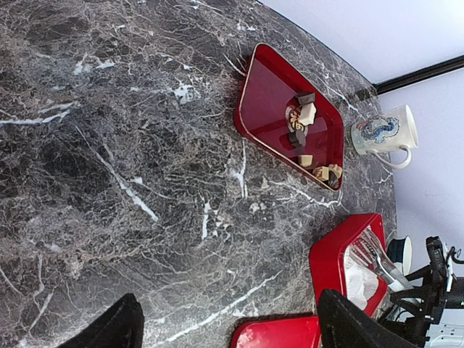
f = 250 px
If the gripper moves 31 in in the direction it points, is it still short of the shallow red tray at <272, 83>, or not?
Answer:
No
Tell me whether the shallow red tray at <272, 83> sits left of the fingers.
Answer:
No
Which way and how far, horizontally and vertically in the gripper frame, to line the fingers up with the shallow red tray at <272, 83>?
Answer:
Right 2.7 in, up 2.7 in
